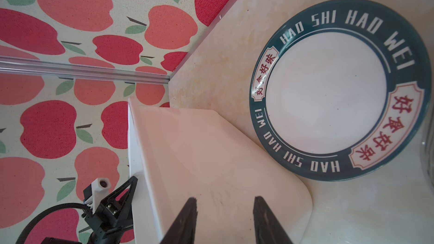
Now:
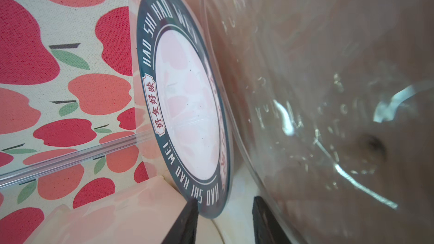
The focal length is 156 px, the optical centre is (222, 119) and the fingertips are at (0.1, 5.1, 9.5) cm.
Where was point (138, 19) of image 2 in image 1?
[314, 6]
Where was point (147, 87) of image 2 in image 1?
[266, 57]
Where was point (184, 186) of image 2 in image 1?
[273, 148]
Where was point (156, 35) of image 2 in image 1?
[321, 28]
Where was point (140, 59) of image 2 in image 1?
[279, 33]
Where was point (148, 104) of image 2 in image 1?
[256, 70]
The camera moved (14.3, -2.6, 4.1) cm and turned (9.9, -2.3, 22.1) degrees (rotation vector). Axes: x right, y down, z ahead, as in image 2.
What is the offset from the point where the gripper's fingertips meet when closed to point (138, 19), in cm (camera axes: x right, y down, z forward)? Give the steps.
Match in image 1: (314, 6)
Lens distortion: small
With the camera's turn undone = (314, 6) rotated by (-9.9, 2.3, -22.1) degrees = (271, 17)
Shift in x = 271 - 138 = 133 px
Pixels from centre = 271 - 222 = 49 px
Depth = (focal length · move right - pixels from centre · move ahead) / shift = (156 · 14.3 - 49 · 4.1) / 133 = (2230.8 - 200.9) / 133 = 2029.9 / 133 = 15.3 cm
Right of the camera ≈ -8.3 cm
Down from the camera ≈ -9.2 cm
Offset = (right, down, depth) - fingertips = (-8.3, -9.2, 15.3) - (0.1, 5.1, 9.5) = (-8.4, -14.3, 5.8) cm
Would the fingertips close on that exact spot? no
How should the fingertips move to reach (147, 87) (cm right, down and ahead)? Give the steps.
Match in image 1: (266, 57)
Lens distortion: small
With the camera's turn undone = (266, 57) rotated by (-9.9, 2.3, -22.1) degrees = (250, 73)
Shift in x = 250 - 147 = 103 px
Pixels from centre = 250 - 222 = 28 px
Depth = (focal length · move right - pixels from centre · move ahead) / shift = (156 · 14.3 - 28 · 4.1) / 103 = (2230.8 - 114.8) / 103 = 2116 / 103 = 20.5 cm
Right of the camera ≈ -9.9 cm
Down from the camera ≈ -3.9 cm
Offset = (right, down, depth) - fingertips = (-9.9, -3.9, 20.5) - (0.1, 5.1, 9.5) = (-10.0, -9.0, 11.0) cm
Would the fingertips close on that exact spot? no
